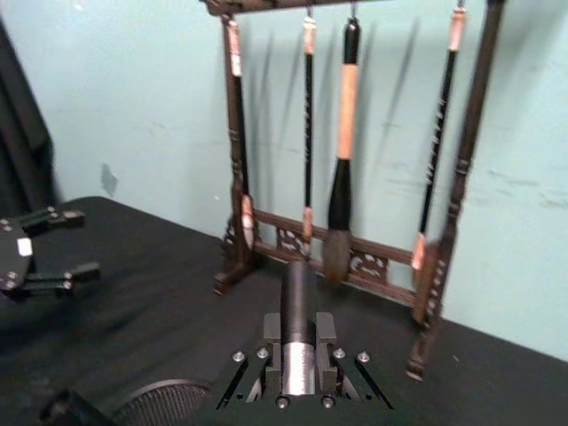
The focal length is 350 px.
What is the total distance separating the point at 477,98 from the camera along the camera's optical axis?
0.259m

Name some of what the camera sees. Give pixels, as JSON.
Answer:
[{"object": "water-based marker", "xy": [299, 294]}]

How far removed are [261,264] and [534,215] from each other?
13.32 inches

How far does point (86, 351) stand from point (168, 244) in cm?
22.7

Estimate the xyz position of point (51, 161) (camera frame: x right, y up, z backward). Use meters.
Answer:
(-0.588, 0.131, -0.886)

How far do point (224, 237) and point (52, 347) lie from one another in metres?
0.228

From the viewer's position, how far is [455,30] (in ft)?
0.809

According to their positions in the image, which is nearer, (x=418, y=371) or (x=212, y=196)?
(x=418, y=371)

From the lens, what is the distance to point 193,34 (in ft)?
1.562

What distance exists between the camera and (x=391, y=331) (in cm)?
39.0

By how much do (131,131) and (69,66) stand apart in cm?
19.7

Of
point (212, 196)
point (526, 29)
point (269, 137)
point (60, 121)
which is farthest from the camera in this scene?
point (60, 121)

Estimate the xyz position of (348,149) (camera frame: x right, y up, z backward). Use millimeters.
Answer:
(61, 58, -319)

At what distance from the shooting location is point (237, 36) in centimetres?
34.4

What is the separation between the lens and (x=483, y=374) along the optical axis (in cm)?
33.4

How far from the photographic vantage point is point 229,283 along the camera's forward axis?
468mm

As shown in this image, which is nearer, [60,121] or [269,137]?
[269,137]

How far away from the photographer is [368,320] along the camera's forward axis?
40.8 cm
